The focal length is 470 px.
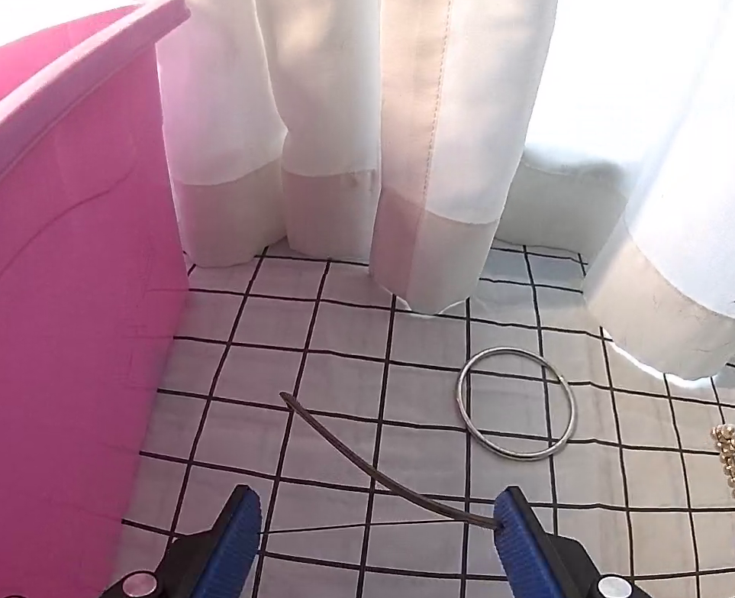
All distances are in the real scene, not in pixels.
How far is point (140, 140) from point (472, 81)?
14.6cm

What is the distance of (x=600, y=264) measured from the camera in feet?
0.950

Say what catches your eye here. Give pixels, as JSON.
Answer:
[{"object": "silver bangle", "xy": [516, 413]}, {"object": "thin dark cord", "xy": [371, 473]}]

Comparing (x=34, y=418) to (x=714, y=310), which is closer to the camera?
(x=34, y=418)

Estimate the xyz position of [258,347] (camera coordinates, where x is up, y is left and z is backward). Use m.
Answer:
(-0.028, 0.064, -0.270)

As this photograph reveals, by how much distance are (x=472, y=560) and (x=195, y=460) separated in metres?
0.147

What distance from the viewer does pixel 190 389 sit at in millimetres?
248

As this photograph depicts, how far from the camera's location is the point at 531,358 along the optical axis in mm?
272

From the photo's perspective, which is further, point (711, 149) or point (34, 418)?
point (711, 149)

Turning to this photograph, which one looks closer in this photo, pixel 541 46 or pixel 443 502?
pixel 541 46

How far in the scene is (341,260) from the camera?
0.322 m

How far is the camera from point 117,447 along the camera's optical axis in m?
0.189

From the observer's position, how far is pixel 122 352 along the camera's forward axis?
19.3cm

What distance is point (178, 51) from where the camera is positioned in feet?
0.688

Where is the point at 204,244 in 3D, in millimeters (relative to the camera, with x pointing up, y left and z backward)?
(39, 109, -301)

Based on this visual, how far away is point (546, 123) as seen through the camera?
27.2 centimetres

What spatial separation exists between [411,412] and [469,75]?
0.563 feet

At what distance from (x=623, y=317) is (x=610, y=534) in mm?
138
